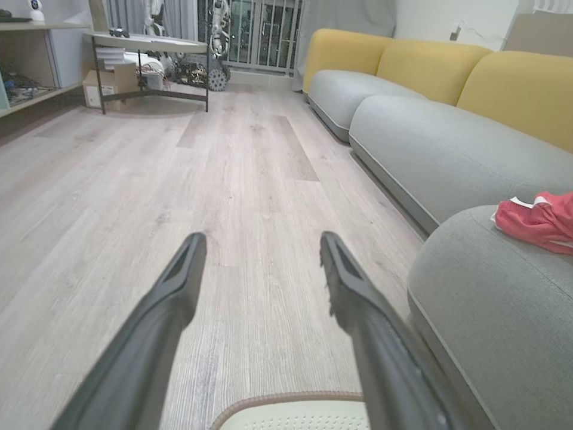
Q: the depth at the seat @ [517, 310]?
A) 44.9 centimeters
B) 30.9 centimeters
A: A
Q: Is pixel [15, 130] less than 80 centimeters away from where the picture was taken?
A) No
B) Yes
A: A
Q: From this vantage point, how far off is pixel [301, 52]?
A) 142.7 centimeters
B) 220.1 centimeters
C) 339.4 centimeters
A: C
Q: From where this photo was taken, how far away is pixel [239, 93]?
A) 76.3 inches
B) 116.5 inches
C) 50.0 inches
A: B
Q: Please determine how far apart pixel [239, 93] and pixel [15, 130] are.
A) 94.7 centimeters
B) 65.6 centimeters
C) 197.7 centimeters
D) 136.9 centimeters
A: C
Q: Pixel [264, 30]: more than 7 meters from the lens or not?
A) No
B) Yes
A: A
